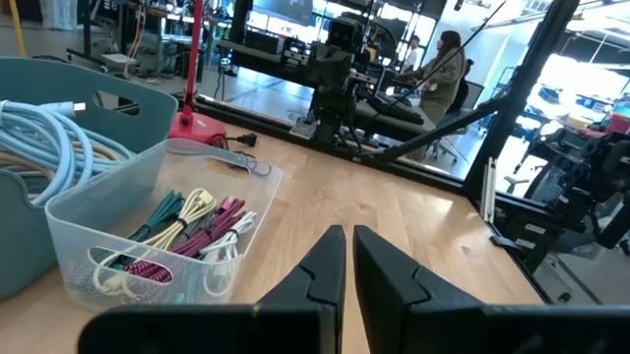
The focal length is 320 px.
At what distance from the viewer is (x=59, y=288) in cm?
24.7

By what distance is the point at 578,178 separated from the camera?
720mm

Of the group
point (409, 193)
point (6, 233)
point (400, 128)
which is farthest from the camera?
point (400, 128)

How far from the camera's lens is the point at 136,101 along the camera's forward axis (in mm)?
388

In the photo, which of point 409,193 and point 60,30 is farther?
point 60,30

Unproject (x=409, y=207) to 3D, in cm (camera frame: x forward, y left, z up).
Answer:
(59.0, -17.1, -5.2)

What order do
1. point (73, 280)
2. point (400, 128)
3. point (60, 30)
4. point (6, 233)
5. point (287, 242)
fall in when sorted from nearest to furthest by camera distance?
1. point (6, 233)
2. point (73, 280)
3. point (287, 242)
4. point (400, 128)
5. point (60, 30)

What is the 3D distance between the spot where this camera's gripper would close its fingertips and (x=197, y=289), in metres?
0.162

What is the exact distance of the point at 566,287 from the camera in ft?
8.122

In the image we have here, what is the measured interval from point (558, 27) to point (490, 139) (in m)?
0.234

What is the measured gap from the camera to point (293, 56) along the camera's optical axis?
590 millimetres

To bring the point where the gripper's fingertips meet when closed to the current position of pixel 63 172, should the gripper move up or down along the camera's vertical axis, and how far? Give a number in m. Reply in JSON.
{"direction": "up", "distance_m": 0.025}

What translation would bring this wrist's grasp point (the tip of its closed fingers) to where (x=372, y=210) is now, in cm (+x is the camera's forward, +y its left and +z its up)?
(42.3, -8.1, -3.2)

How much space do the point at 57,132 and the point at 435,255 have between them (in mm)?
460

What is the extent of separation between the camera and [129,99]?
401 millimetres

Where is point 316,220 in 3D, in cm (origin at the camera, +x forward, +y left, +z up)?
(44.8, 0.2, -5.7)

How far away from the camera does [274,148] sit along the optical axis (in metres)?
0.674

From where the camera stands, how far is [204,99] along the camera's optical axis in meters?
0.800

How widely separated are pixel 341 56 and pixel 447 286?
1.694 feet

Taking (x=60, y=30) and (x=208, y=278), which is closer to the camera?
(x=208, y=278)

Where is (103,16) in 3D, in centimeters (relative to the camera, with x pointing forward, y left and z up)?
(393.1, 267.1, 204.8)

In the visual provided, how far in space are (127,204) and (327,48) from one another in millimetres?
391

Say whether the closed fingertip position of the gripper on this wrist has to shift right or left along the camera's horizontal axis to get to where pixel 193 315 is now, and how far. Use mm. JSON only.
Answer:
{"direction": "left", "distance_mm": 24}

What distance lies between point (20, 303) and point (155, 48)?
5247 millimetres

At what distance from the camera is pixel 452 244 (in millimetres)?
505

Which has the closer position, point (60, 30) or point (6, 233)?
point (6, 233)

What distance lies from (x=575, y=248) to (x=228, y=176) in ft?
9.662
